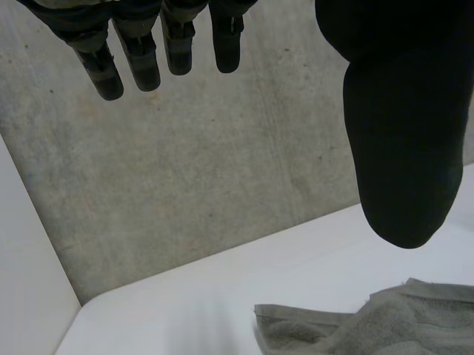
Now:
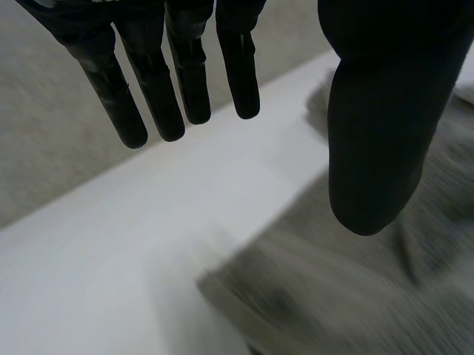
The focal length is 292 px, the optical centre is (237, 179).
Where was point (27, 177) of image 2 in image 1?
[152, 245]
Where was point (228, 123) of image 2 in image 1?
[352, 236]
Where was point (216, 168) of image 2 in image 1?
[342, 299]
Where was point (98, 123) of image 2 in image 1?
[223, 207]
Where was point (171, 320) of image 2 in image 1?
out of view
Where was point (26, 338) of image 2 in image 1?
out of view
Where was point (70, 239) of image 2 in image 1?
[181, 335]
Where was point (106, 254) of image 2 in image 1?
out of view
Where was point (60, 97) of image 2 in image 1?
[197, 181]
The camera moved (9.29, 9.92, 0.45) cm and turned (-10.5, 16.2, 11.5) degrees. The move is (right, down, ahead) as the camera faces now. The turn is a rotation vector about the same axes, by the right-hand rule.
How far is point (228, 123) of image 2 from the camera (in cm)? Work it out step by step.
Same point in image 1: (352, 236)
Lens distortion: small
Corrected for the turn = (352, 236) rotated by (10.5, -16.2, -11.5) degrees = (267, 166)
Parallax in y = 166 - 123 = 43 px
Pixels from centre = 166 - 179 = -13 px
Depth = (focal length * move down - pixels from centre * move ahead) / parallax = (292 * 9.92 - (-13) * 0.45) / 43 = (2896.64 - (-5.85)) / 43 = 2902.49 / 43 = 67.5 cm
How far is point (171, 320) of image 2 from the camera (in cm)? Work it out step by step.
Same point in image 1: out of view, so can't triangulate
Estimated depth ≈ 30.6 cm
